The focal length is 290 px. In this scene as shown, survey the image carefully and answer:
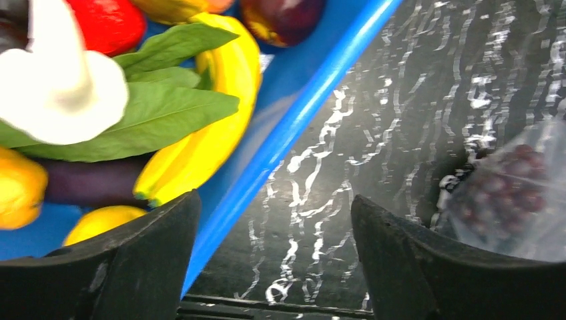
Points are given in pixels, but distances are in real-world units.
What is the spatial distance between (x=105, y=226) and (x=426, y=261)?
23.4 cm

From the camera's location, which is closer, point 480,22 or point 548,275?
point 548,275

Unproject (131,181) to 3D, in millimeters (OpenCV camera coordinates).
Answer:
(-131, 17, 258)

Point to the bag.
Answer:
(514,193)

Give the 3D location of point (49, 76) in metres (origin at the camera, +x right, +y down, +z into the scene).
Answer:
(-0.141, -0.053, 0.176)

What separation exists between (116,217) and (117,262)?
0.599 feet

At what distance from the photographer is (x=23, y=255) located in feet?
0.73

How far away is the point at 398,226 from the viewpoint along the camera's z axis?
0.10 m

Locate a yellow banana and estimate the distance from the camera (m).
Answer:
(213, 127), 0.236 m

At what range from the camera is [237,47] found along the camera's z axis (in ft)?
0.79

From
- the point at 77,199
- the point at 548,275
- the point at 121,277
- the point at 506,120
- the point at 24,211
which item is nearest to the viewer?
the point at 548,275

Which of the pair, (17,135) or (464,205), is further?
(464,205)

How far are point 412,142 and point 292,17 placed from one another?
0.22 m

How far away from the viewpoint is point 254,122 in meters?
0.25

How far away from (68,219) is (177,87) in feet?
0.55

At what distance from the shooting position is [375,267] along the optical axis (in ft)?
0.36

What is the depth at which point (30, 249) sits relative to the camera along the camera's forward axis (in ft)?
0.76

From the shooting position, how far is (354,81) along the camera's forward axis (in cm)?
33.1

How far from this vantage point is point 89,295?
0.07 meters
